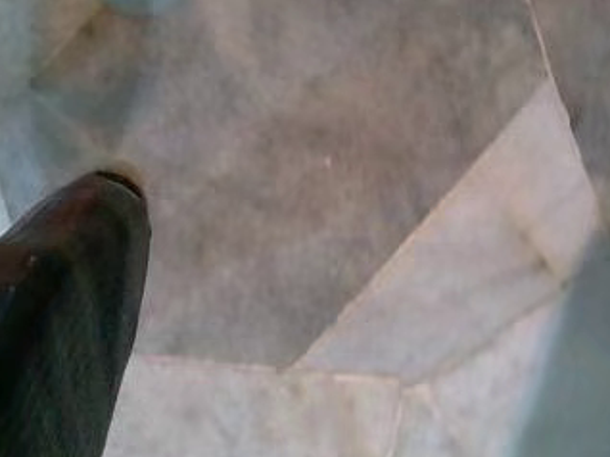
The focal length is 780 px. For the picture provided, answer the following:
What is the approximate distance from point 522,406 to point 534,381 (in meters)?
0.02

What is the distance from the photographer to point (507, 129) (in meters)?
0.65

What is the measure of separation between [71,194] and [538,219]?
0.61 metres

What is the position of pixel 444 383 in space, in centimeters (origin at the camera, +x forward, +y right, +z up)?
(66.2, 11.7, -12.9)

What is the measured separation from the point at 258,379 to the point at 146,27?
0.954ft

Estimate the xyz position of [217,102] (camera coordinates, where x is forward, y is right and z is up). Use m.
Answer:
(0.617, -0.069, 0.099)

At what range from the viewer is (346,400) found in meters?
0.65

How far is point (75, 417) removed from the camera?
79 millimetres

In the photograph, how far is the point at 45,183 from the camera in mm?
616

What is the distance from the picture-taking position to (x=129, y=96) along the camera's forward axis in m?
0.61

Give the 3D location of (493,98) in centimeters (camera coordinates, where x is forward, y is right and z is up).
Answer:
(64.4, 15.9, 10.8)

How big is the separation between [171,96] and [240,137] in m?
0.06

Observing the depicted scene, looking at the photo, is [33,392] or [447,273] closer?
[33,392]

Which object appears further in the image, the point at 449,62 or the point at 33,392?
the point at 449,62

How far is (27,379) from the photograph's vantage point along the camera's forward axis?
0.07 m

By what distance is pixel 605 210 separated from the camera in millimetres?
672

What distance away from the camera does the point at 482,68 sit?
640mm

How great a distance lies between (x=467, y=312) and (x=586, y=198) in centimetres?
14.3

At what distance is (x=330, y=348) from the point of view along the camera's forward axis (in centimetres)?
64.3

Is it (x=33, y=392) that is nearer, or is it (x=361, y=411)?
(x=33, y=392)

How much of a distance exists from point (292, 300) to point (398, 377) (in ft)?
0.36
